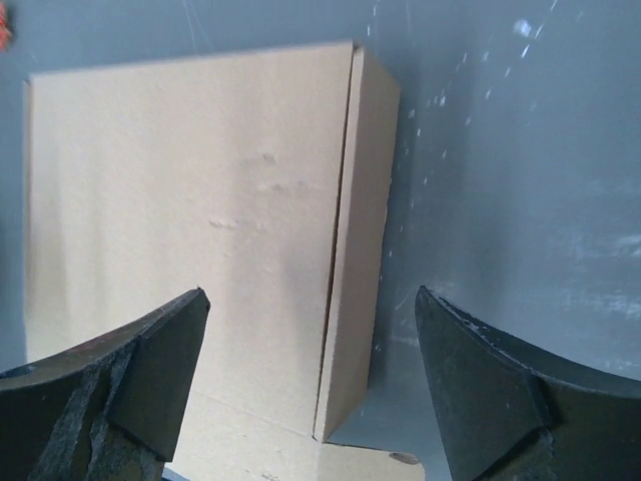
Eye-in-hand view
<question>Find the depth of pixel x=259, y=89.
A. 7.5 inches
B. 4.0 inches</question>
<answer>A.</answer>
<question>Depth estimate for pixel x=227, y=397, please.
A. 14.2 inches
B. 8.3 inches
C. 24.2 inches</question>
<answer>B.</answer>
<question>the depth at pixel x=69, y=35?
A. 64.1 inches
B. 13.9 inches
C. 29.9 inches
D. 6.5 inches</question>
<answer>B.</answer>
<question>What distance separates pixel x=261, y=261 from the camera?
A. 7.7 inches
B. 1.9 inches
C. 3.0 inches
D. 4.8 inches</question>
<answer>A.</answer>
<question>I want to know how far pixel x=111, y=311 is from pixel x=338, y=172.
A. 12.3 inches
B. 4.0 inches
C. 7.1 inches
D. 2.3 inches</question>
<answer>C.</answer>
<question>Give me the direct distance from pixel x=261, y=261 to pixel x=227, y=397.
A. 1.5 inches
B. 6.6 inches
C. 3.1 inches
D. 14.0 inches</question>
<answer>C.</answer>
<question>Guess how far pixel x=509, y=426 is from the lens.
A. 3.1 inches
B. 5.5 inches</question>
<answer>A.</answer>
<question>Need depth of pixel x=338, y=172 from the camera.
A. 6.8 inches
B. 12.6 inches</question>
<answer>A.</answer>
